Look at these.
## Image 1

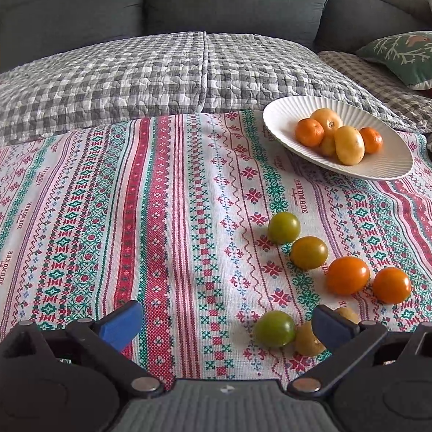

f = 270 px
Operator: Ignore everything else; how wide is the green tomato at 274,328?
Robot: 1.2 in
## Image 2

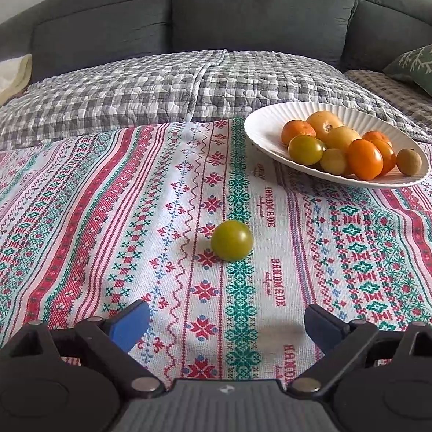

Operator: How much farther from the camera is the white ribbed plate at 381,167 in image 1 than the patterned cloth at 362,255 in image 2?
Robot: 4.2 in
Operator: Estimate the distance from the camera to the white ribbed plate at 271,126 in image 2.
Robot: 11.8 in
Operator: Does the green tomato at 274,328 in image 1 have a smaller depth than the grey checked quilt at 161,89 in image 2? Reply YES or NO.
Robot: YES
